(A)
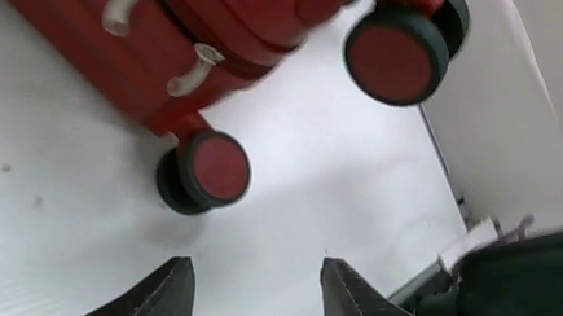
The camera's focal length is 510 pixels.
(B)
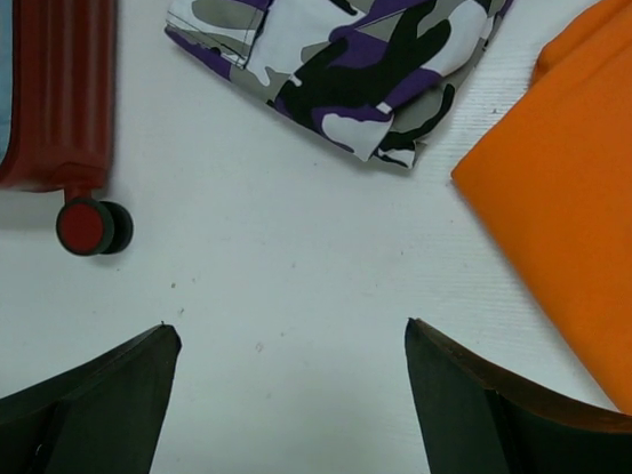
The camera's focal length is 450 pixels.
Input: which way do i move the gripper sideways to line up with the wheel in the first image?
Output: right
